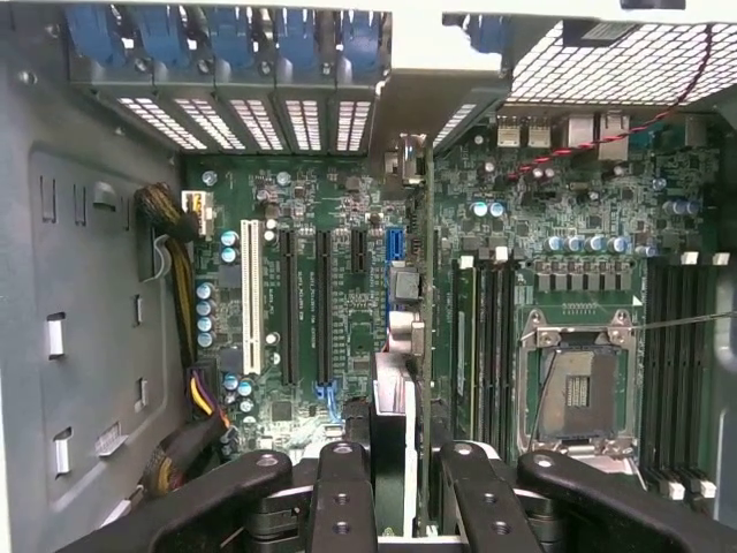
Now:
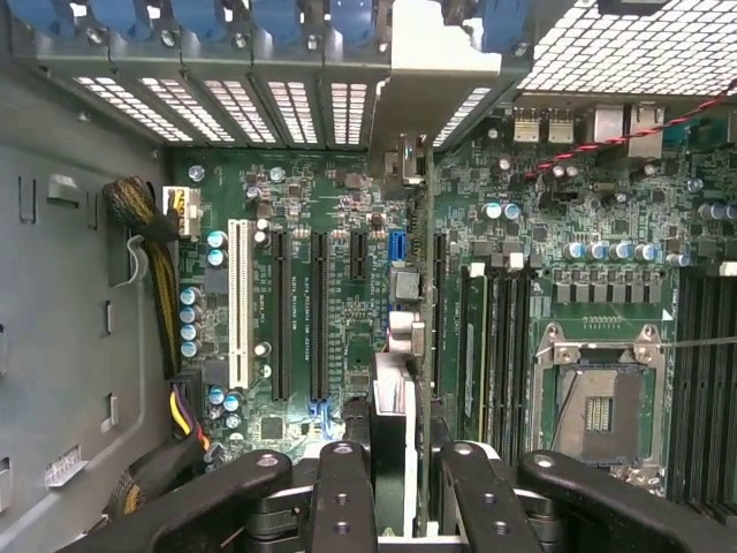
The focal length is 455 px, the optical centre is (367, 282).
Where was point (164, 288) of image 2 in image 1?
[182, 284]
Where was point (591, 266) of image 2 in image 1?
[568, 258]
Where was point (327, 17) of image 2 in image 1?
[339, 47]
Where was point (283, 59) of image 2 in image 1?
[302, 83]
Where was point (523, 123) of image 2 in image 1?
[505, 130]
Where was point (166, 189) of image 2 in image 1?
[184, 193]
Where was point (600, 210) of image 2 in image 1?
[576, 207]
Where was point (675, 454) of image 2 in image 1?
[646, 426]
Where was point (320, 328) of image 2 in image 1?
[325, 318]
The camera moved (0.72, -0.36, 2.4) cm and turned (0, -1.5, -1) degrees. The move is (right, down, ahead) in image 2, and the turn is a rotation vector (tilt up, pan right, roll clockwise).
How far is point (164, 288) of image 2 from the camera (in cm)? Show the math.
Match in image 1: (182, 284)
Lens distortion: small
Without the rotation = (182, 284) rotated by (0, 1.5, 1) degrees = (196, 281)
Shift in x = 196 - 164 = 32 px
Pixels from centre = 196 - 367 = -171 px
Depth = (focal length × move right - pixels from centre × move ahead) / shift = (455 × 0.72 - (-171) × 2.4) / 32 = (327.6 - (-410.4)) / 32 = 738 / 32 = 23.1 cm
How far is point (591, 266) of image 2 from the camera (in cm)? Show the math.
Match in image 1: (568, 258)
Lens distortion: small
Without the rotation = (568, 258) rotated by (0, 1.5, 1) degrees = (583, 261)
Shift in x = 583 - 591 = -8 px, too small to triangulate
Depth by eye ≈ 25.0 cm
